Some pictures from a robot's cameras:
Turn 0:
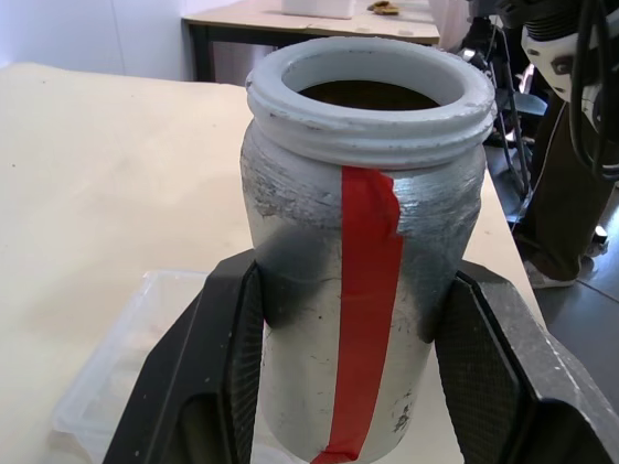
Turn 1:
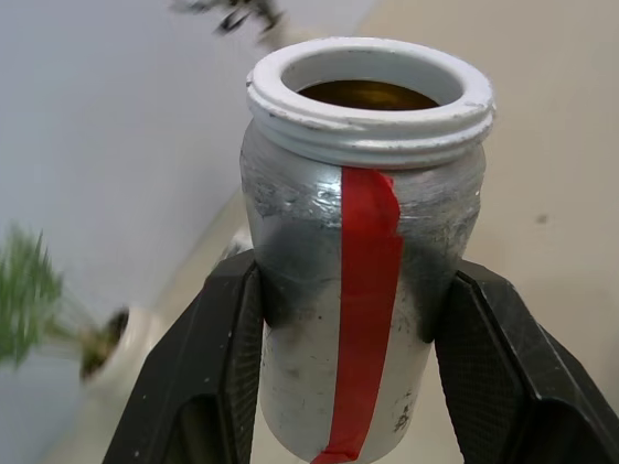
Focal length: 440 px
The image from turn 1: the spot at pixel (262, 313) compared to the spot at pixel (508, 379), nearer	the spot at pixel (508, 379)
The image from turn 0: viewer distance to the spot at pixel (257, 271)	86 millimetres
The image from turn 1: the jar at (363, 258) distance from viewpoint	67 millimetres
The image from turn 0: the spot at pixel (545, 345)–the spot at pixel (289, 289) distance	42 millimetres
